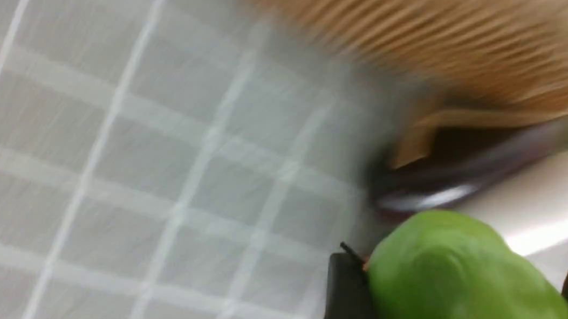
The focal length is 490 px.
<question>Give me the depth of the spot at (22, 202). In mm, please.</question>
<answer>210 mm</answer>
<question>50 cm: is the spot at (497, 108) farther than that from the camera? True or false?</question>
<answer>false</answer>
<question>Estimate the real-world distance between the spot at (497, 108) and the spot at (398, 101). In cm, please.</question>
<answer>6 cm</answer>
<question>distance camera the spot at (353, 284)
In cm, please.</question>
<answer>10 cm</answer>
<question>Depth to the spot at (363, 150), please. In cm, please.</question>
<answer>28 cm</answer>
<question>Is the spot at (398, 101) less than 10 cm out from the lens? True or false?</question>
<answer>false</answer>
